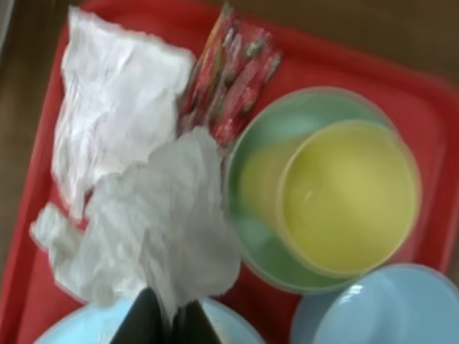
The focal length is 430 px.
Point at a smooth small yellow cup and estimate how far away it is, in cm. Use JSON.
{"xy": [330, 183], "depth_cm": 22.9}
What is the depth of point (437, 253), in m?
0.315
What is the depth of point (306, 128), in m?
0.250
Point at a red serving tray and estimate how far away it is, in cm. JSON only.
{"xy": [424, 106], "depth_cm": 31.6}
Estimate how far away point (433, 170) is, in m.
0.321
